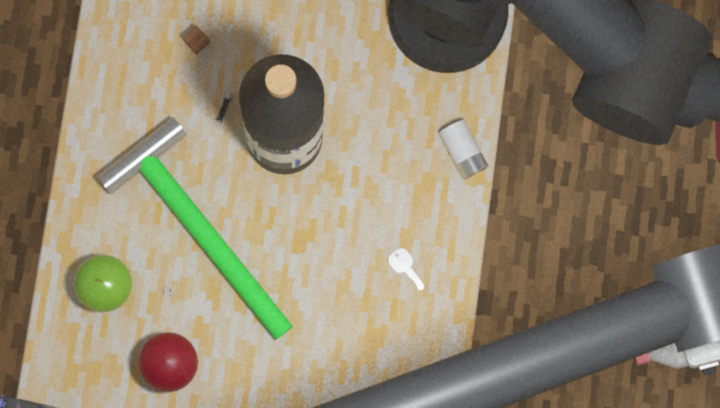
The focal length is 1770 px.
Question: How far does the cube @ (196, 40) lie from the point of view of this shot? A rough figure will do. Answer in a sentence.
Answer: The camera sees the cube @ (196, 40) at a depth of 7 feet.

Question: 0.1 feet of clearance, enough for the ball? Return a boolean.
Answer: False

